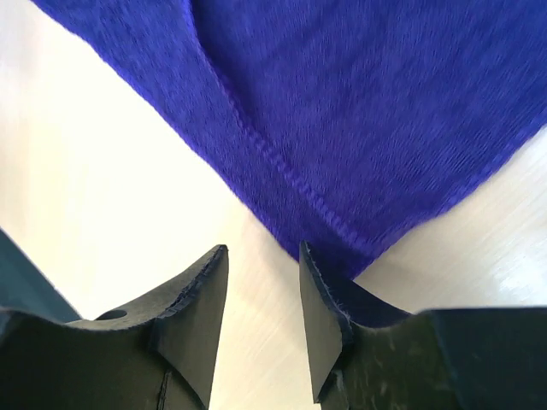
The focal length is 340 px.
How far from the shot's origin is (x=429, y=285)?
0.450ft

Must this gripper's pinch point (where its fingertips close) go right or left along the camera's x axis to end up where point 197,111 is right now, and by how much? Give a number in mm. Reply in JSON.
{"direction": "left", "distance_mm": 33}

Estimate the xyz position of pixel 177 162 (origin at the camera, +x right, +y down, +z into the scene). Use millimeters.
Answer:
(-55, -25, 188)

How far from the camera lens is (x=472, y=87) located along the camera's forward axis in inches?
4.19

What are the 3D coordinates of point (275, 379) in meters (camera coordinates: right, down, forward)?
(0.000, 0.104, 0.203)

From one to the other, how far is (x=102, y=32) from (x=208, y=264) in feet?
0.501

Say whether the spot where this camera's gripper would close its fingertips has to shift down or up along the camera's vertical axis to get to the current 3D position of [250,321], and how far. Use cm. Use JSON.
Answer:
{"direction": "down", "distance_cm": 4.8}

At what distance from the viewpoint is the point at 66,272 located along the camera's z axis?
11.93 inches

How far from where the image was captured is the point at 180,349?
7.5cm

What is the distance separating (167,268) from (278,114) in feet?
0.440

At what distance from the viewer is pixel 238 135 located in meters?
0.160

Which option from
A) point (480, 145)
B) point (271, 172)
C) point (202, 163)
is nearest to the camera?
point (480, 145)

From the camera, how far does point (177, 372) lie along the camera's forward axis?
2.85 inches

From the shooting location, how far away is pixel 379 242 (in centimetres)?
13.8

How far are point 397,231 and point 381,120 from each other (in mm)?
43

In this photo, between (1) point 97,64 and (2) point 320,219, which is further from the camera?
(1) point 97,64

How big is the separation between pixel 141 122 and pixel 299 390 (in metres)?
0.181

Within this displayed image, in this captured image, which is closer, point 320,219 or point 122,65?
point 320,219

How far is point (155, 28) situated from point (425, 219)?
0.498 feet

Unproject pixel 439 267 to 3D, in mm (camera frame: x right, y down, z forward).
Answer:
(65, 24, 133)

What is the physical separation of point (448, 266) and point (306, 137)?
76 mm

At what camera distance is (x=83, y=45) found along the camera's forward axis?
0.653 feet

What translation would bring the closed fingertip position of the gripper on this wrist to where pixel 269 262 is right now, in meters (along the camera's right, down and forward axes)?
(0.002, 0.010, 0.028)

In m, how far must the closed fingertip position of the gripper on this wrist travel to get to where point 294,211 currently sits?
0.023

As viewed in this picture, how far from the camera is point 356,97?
12.5cm

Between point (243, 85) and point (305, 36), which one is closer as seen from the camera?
point (305, 36)

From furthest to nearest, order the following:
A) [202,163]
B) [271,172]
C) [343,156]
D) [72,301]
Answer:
[72,301], [202,163], [271,172], [343,156]
